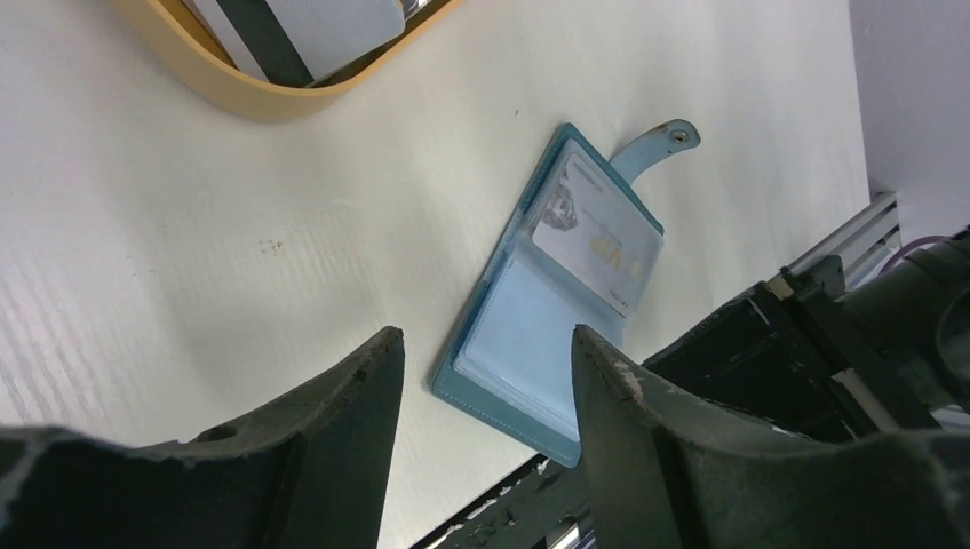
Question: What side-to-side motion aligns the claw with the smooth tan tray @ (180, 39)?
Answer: Left 81 mm.

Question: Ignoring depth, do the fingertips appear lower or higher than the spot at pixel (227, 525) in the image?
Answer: Higher.

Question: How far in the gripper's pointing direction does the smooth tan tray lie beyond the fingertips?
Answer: About 51 mm.

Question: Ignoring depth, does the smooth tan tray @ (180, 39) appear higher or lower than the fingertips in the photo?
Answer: Higher.

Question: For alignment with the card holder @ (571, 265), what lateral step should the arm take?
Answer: Right 44 mm.

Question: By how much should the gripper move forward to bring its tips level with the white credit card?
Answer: About 106 mm.

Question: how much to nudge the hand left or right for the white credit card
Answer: Right 57 mm.

